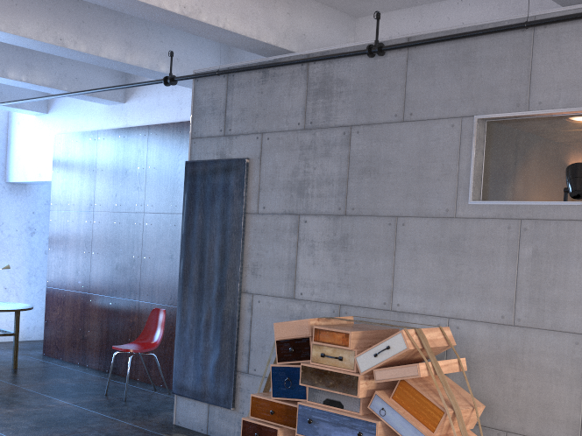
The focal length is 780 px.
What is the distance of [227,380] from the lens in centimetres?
683

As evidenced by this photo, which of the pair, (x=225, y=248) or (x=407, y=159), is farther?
(x=225, y=248)

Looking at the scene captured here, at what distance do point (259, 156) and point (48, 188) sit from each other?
7.11m

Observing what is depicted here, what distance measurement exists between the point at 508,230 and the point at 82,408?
4883mm

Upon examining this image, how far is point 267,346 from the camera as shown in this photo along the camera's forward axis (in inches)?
258

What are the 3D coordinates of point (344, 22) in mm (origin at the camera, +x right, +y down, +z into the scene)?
(507, -1825, 7378)

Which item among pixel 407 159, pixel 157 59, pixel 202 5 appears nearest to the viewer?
pixel 407 159

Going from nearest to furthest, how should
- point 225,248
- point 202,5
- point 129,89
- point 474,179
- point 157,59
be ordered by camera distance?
point 474,179, point 202,5, point 225,248, point 157,59, point 129,89

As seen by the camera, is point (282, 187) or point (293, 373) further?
point (282, 187)

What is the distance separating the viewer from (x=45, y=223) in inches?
505

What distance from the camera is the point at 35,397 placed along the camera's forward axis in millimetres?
8300

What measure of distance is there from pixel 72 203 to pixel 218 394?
4.95 m

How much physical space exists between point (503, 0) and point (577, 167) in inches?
86.1

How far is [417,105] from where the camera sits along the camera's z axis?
5.63 metres

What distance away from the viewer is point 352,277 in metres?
5.94

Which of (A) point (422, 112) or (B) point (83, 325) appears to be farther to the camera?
(B) point (83, 325)

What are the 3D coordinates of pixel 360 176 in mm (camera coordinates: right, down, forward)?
(535, -317, 5960)

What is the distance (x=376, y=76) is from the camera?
592cm

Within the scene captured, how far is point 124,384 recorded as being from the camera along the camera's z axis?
925 centimetres

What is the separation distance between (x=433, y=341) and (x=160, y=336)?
182 inches

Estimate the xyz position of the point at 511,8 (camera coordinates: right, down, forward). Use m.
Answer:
(1.79, -1.70, 6.33)

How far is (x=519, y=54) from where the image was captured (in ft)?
16.7

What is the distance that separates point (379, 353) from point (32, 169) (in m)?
8.42
